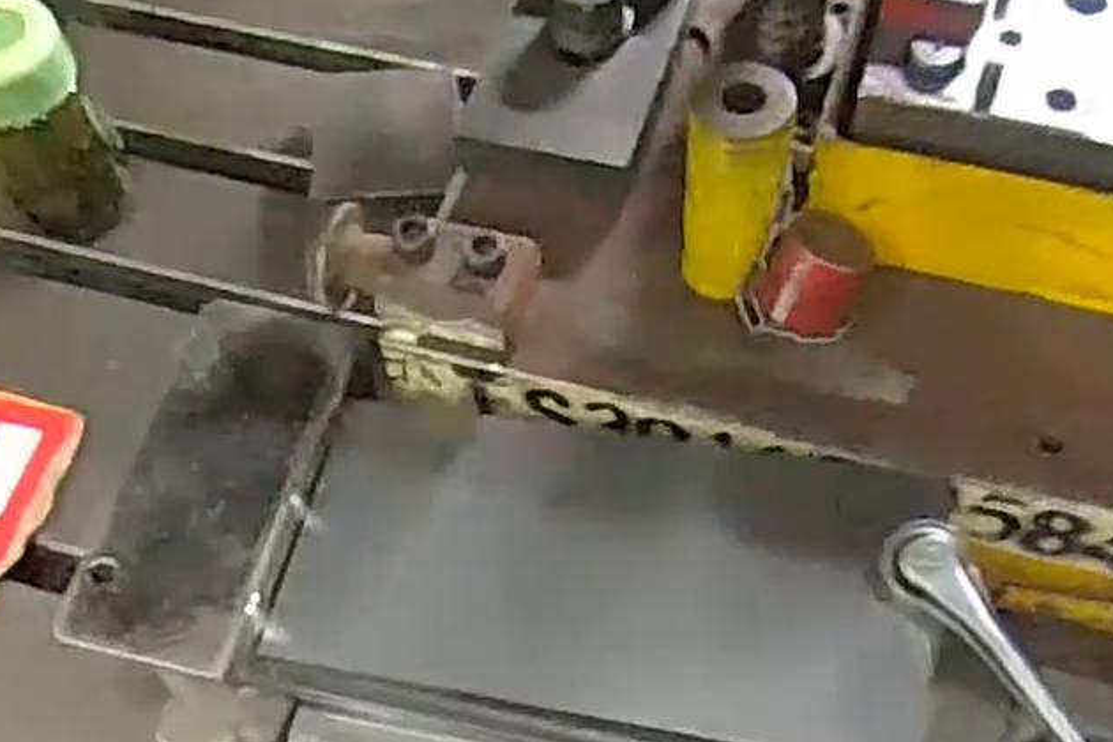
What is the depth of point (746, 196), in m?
0.48
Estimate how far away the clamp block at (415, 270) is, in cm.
51.6
